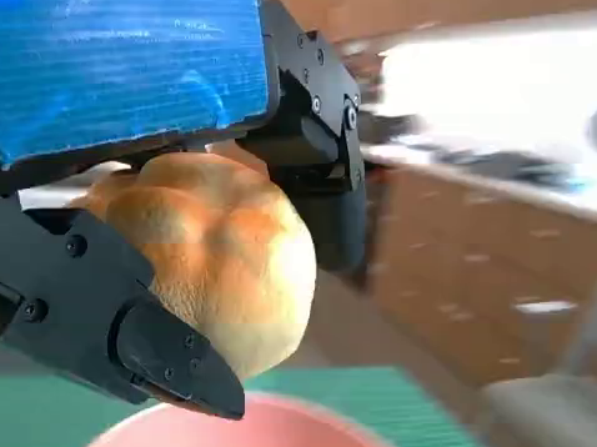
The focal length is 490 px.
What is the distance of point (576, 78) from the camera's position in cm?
212.6

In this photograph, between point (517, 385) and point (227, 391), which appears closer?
point (227, 391)

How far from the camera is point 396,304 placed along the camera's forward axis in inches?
102.01

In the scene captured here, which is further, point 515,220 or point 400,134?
point 400,134

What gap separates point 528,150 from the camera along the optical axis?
91.71 inches

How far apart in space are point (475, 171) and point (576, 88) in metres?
0.536

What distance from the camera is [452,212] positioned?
2283 mm

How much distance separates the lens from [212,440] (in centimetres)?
32.6

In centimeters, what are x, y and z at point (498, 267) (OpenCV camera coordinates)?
(79.9, 17.6, 201.4)

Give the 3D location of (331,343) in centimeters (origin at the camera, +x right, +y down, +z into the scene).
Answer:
(14.8, 55.0, 227.7)

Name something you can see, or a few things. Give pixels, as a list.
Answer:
- bun (214, 255)

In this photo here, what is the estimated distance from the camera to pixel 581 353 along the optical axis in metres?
1.405

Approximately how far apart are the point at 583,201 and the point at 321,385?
1.659 meters

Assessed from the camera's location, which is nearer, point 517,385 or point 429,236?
point 517,385

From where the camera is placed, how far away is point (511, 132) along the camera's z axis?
243.2 centimetres

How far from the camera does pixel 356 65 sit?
145.91 inches

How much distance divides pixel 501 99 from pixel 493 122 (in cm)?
12.1

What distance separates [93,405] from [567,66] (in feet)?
7.684
